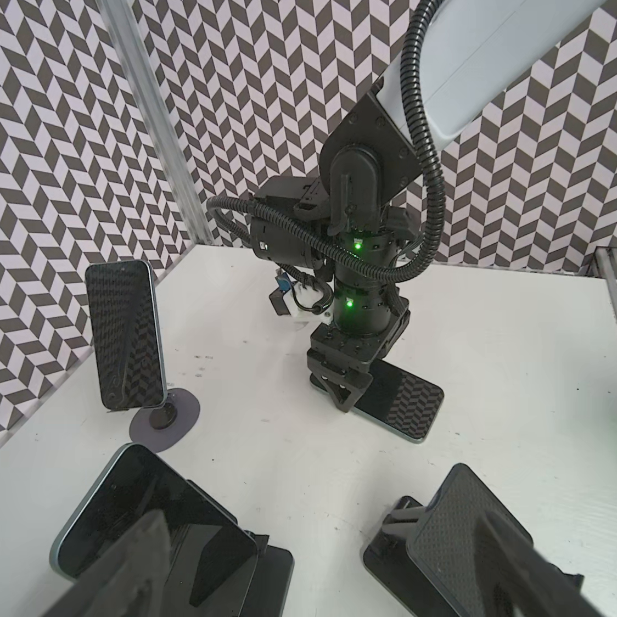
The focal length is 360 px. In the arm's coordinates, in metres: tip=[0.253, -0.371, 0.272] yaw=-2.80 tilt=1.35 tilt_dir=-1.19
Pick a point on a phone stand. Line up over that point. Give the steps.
Phone stand: at (158, 428)
Where the gripper would land: below the image
Offset right in the image ≈ -0.228 m
Offset up in the image ≈ 0.222 m
Image right, in the arm's axes = (cos(yaw), sin(yaw)) = (cos(-2.80), sin(-2.80)) = (-0.942, -0.335)
Image up, in the arm's axes = (-sin(yaw), cos(yaw)) = (0.335, -0.942)
Move = offset right × image right + offset up × image up = -0.228 × (-0.942, -0.335) + 0.222 × (0.335, -0.942) = (0.289, -0.133) m
New position = tip + move = (0.253, -0.371) + (0.289, -0.133) = (0.542, -0.504) m
Distance to move = √(0.289² + (-0.133)²) = 0.318 m
Lined up to begin with (within 0.02 m)? 0.318 ≥ 0.02, so no
